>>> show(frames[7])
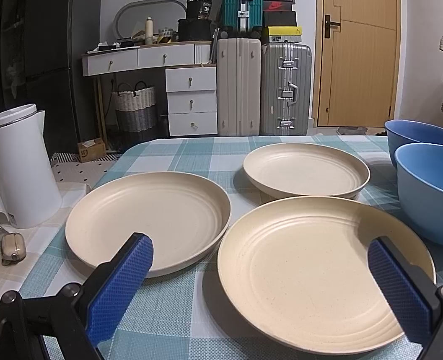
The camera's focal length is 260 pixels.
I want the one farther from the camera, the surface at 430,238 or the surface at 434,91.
The surface at 434,91
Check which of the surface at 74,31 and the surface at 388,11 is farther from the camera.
The surface at 388,11
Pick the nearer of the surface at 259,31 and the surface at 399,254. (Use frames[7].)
The surface at 399,254
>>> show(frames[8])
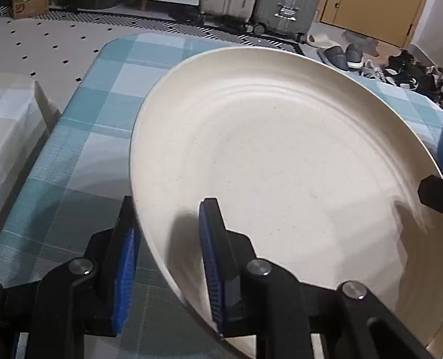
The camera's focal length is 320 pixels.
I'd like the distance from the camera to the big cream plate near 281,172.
0.6 feet
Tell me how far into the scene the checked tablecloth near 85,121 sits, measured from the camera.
1.2 feet
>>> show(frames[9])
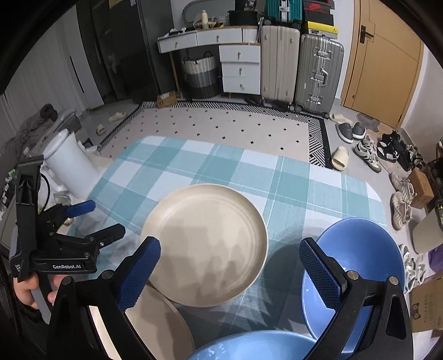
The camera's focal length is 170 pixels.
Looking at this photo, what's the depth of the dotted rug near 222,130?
4.3 feet
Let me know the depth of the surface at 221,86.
5.5 feet
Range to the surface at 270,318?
0.7 feet
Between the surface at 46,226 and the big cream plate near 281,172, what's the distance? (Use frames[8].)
0.7 feet
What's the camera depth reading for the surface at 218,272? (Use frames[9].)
0.8 feet
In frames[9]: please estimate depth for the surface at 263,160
1.3 feet
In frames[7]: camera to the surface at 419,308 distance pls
0.2 feet
